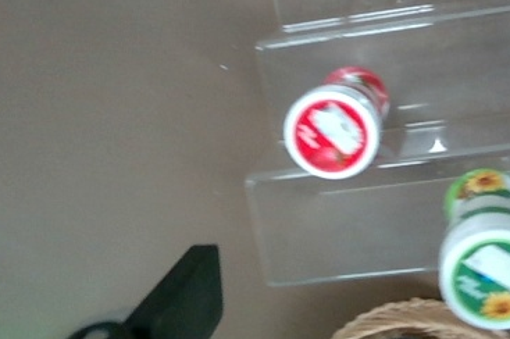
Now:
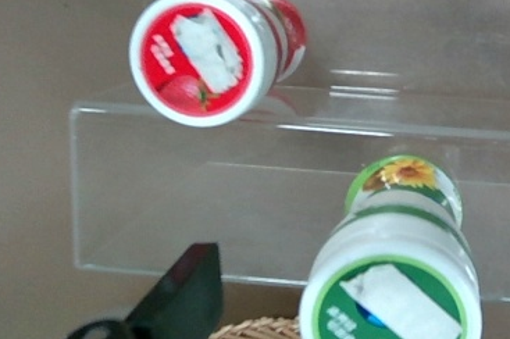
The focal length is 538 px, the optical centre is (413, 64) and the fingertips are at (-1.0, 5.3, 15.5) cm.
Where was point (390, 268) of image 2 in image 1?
[490, 247]
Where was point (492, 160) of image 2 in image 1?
out of view
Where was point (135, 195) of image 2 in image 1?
[301, 230]
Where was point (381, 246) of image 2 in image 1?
[482, 235]
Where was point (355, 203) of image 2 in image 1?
[454, 209]
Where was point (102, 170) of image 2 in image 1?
[275, 218]
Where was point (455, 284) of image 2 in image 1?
out of view
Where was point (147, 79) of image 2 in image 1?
[301, 155]
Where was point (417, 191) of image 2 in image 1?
[494, 194]
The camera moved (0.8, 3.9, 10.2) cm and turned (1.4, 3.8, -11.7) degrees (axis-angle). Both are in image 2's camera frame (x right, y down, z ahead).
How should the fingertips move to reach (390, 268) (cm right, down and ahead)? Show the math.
In image 1: (490, 247)
Lens distortion: small
With the camera's turn undone = (490, 247) rotated by (-1.4, -3.8, 11.7) degrees = (415, 269)
Parallax in x = 415 - 390 = 25 px
Pixels from centre = 415 - 413 = 2 px
Depth = (focal length * move right - pixels from centre * move ahead) / parallax = (538 * 0.8 - 2 * 10.2) / 25 = (430.4 - 20.4) / 25 = 410 / 25 = 16.4 cm
Right of the camera = (x - centre x) * depth / focal length = (390 - 413) * 16.4 / 538 = -0.7 cm
Down from the camera = (y - centre y) * depth / focal length = (268 - 64) * 16.4 / 538 = 6.2 cm
Offset = (right, down, depth) - fingertips = (-0.7, 6.2, 16.4) - (-1.0, 5.3, 15.5) = (0.3, 0.9, 0.9) cm
Between the fingers? maybe
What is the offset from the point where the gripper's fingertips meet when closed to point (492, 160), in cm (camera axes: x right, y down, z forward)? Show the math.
In image 1: out of view, so can't triangulate
Depth ~ 24.3 cm
Right of the camera = (x - centre x) * depth / focal length = (492 - 413) * 24.3 / 538 = 3.6 cm
Down from the camera = (y - centre y) * depth / focal length = (160 - 64) * 24.3 / 538 = 4.3 cm
Offset = (right, down, depth) - fingertips = (3.6, 4.3, 24.3) - (-1.0, 5.3, 15.5) = (4.6, -1.0, 8.8) cm
Between the fingers? no
